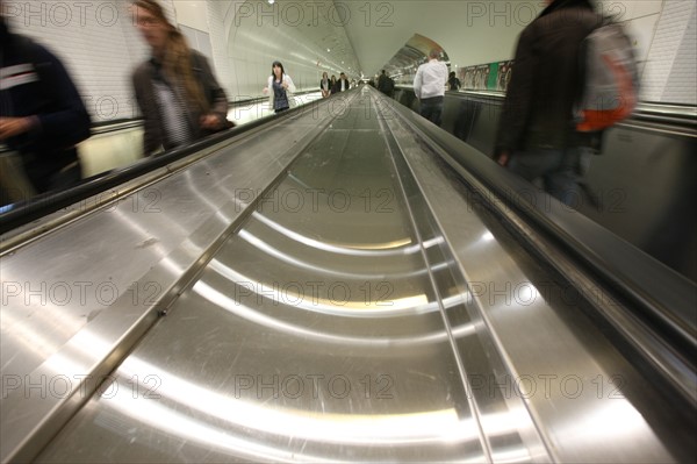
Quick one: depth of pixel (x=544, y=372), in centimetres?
Close to 93.5 cm.

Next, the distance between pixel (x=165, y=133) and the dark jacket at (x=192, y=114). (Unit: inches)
It's about 8.2 in.

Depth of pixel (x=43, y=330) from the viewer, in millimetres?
Somewhere near 1081 mm.

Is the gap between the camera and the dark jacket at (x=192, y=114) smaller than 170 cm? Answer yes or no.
No

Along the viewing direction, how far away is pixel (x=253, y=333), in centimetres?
115.4 cm from the camera.

